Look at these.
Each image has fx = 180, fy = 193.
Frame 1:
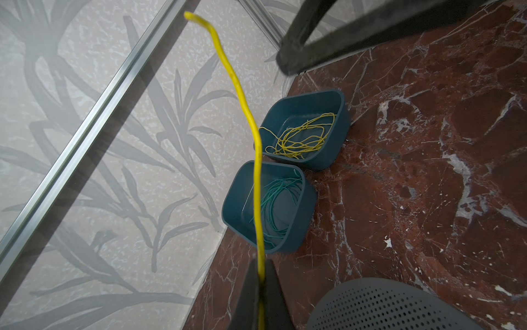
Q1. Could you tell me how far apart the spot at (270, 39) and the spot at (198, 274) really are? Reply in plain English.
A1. Approximately 74.4 centimetres.

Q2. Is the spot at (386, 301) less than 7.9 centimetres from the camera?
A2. no

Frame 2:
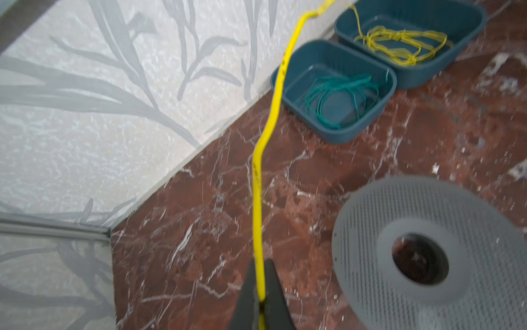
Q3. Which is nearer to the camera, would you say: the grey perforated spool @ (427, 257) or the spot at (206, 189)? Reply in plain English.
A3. It's the grey perforated spool @ (427, 257).

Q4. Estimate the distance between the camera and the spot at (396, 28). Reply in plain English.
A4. Maybe 44.2 centimetres.

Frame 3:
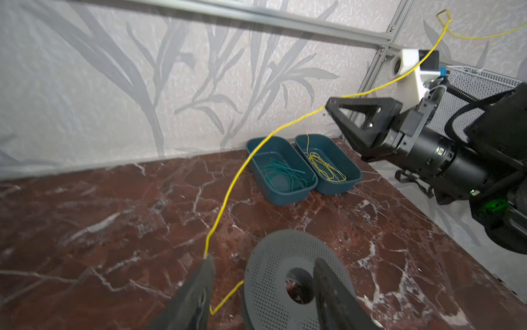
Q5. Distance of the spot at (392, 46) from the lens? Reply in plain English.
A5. The depth is 67.3 centimetres.

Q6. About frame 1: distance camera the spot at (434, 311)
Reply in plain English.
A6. It's roughly 16.3 centimetres from the lens.

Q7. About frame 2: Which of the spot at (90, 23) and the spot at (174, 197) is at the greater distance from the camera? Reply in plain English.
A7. It would be the spot at (174, 197).

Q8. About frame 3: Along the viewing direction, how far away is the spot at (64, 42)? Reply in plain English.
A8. Somewhere near 38.1 centimetres.

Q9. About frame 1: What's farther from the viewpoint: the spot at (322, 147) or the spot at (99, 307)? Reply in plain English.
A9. That's the spot at (99, 307).

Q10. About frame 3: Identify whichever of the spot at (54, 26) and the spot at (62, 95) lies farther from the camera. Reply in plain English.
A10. It would be the spot at (62, 95).

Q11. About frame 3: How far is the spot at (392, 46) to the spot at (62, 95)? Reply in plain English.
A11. ~100.0 centimetres

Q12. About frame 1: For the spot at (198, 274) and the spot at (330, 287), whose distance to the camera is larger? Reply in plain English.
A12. The spot at (198, 274) is further.

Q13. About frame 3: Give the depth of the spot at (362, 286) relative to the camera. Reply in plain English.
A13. That's 40.9 centimetres.

